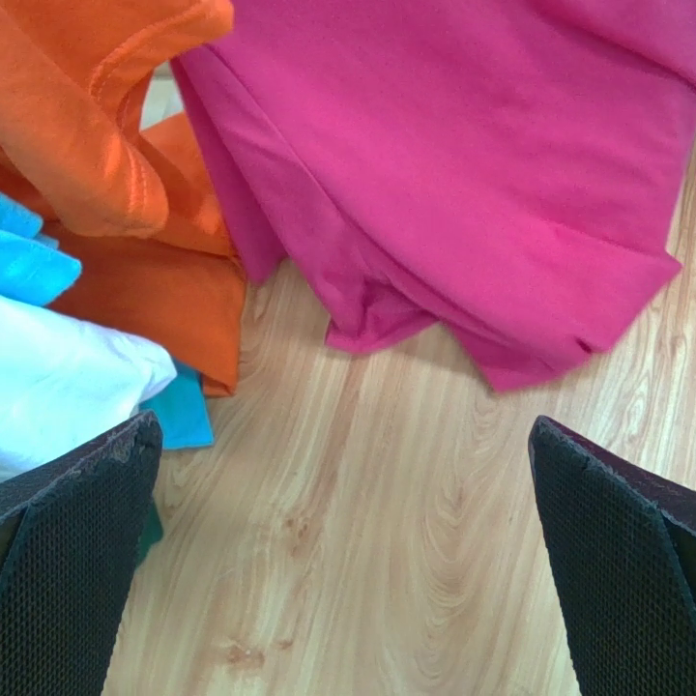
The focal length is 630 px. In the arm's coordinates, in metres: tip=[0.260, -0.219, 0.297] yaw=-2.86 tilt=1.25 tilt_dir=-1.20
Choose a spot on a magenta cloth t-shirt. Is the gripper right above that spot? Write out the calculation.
Magenta cloth t-shirt: at (448, 138)
Going straight down, the gripper lands at: (459, 534)
Gap right in the image ≈ 0.015 m
Gap up in the image ≈ 0.222 m
Image right, in the arm's axes = (cos(yaw), sin(yaw)) = (cos(-2.86), sin(-2.86)) = (-0.961, -0.278)
Image up, in the arm's axes = (-sin(yaw), cos(yaw)) = (0.278, -0.961)
Move = gap right × image right + gap up × image up = 0.015 × (-0.961, -0.278) + 0.222 × (0.278, -0.961) = (0.047, -0.218) m
New position = tip + move = (0.260, -0.219) + (0.047, -0.218) = (0.307, -0.437) m
Length of the move = √(0.047² + (-0.218)²) = 0.223 m
Lined up (within 0.02 m)? 0.223 ≥ 0.02, so no
